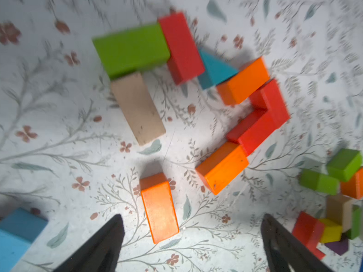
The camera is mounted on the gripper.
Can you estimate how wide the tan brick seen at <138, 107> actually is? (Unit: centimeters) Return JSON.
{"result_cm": 2.9}
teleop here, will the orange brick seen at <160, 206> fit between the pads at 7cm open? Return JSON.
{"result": true}
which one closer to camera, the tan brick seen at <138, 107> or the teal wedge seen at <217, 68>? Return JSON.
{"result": "tan brick"}
